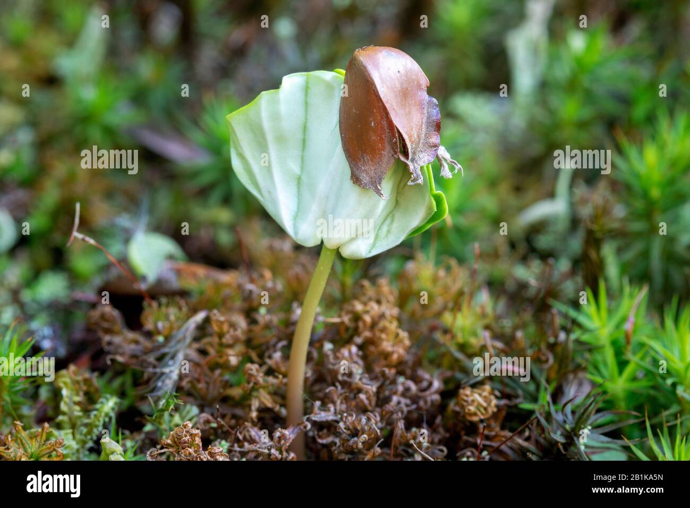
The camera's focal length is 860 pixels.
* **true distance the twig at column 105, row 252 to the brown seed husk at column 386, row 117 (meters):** 0.046
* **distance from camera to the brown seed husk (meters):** 0.090
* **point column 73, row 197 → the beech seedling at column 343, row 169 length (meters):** 0.084
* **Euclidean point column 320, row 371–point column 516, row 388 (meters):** 0.027
